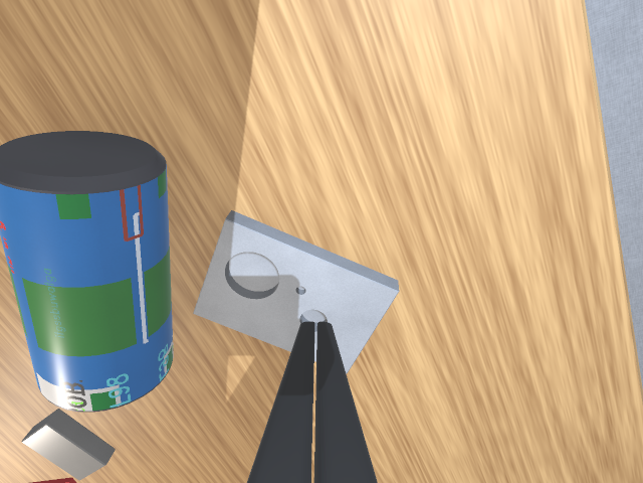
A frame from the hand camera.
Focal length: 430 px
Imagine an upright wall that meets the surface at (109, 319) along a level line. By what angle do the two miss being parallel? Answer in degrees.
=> 52°
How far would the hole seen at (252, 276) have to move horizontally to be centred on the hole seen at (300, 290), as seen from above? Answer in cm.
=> 3 centimeters
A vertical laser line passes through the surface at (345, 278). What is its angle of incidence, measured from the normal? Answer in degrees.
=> 0°
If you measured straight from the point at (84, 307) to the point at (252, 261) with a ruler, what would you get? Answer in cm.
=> 8 centimeters
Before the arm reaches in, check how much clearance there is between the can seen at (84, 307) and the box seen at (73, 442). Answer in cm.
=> 10 centimeters
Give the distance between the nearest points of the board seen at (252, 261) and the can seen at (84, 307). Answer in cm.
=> 1 centimeter
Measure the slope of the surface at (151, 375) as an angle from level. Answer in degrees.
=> 67°
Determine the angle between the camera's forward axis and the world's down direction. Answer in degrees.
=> 28°
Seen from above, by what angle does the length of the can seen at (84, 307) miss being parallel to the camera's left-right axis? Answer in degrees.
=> 82°
